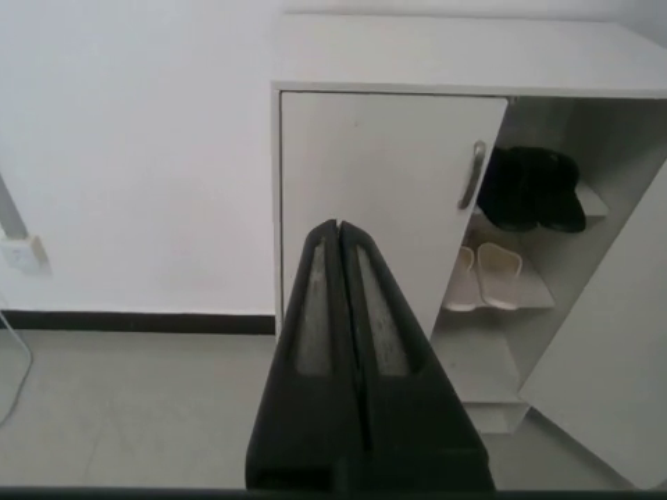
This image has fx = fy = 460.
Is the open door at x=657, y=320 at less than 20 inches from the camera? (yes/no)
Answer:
no
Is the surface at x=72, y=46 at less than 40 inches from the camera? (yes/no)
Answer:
yes
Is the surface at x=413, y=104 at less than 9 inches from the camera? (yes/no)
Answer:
no
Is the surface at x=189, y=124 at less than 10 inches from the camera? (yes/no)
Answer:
no
